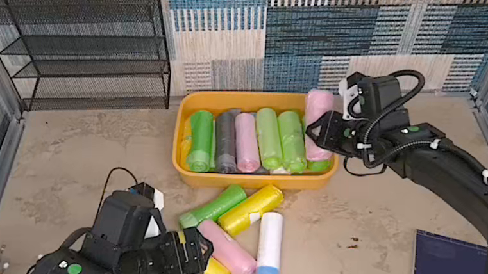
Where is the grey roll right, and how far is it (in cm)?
(226, 120), 107.9 cm
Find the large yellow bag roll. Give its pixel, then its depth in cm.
(185, 125), 111.3 cm
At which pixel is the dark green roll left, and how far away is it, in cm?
(202, 121), 108.7 cm
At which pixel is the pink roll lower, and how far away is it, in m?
(247, 149), 1.037 m
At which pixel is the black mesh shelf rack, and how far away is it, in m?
(68, 35), 1.116 m
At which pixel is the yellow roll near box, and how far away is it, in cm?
(265, 199), 100.4 cm
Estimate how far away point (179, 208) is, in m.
1.040
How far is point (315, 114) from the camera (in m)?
0.927
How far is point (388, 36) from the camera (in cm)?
113.9
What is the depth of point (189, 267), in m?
0.690
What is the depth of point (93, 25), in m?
1.099
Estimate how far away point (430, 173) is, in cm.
64.4
